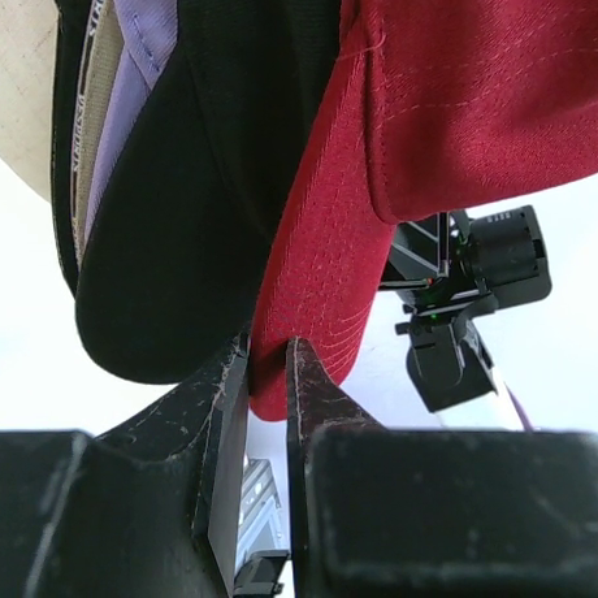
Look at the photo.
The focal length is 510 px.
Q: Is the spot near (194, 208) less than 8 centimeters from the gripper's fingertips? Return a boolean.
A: true
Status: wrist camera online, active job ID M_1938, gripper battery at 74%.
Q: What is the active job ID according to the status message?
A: The active job ID is M_1938.
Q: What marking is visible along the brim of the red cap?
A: Rows of stitching
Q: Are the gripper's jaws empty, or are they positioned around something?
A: Positioned around a cap brim
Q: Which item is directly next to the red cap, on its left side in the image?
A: A black cap is directly next to the red cap on its left side.
